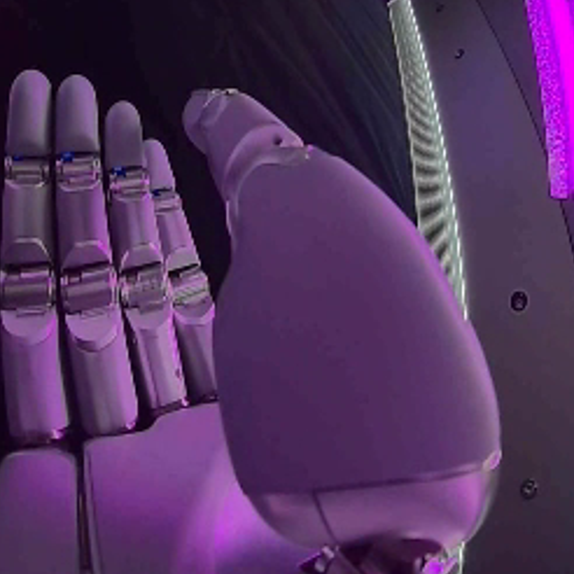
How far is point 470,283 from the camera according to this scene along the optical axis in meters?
1.397

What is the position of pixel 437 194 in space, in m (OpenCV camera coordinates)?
(0.853, -0.383, 1.634)

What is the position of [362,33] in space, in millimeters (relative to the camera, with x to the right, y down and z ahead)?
(531, -1275, 1721)

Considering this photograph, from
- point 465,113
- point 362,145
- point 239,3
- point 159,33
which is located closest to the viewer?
point 159,33

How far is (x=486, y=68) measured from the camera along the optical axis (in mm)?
1551

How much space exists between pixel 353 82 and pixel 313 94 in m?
0.440

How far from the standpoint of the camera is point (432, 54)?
1943mm

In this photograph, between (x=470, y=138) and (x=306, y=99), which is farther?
(x=470, y=138)

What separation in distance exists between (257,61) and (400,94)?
1492 millimetres

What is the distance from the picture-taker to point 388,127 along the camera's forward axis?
1642mm

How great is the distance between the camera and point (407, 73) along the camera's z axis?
2.064 meters

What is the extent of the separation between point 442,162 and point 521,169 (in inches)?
18.63

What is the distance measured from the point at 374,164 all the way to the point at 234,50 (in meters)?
0.824

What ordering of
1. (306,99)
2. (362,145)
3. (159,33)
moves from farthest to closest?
(362,145) → (306,99) → (159,33)

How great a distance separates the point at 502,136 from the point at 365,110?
0.792 m

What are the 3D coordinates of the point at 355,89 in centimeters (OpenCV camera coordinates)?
(36.4, -77.1, 141.9)

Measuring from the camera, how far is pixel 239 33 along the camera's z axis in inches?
33.18

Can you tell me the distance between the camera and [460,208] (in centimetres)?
153.0

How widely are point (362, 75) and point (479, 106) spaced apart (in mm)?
742

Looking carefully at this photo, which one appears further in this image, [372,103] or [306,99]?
[372,103]

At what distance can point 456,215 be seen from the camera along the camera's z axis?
1.545m

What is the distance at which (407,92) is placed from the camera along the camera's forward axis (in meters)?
2.029

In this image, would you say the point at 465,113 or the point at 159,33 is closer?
the point at 159,33
